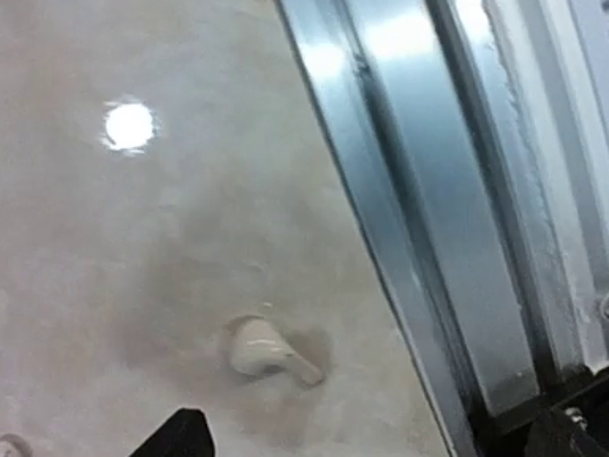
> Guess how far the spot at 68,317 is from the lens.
roughly 16.4 centimetres
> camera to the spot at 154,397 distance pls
roughly 17.4 centimetres
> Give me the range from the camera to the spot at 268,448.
roughly 18.2 centimetres
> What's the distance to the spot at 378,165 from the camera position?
roughly 15.8 centimetres
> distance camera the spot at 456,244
roughly 16.7 centimetres
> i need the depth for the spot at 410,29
roughly 14.8 centimetres
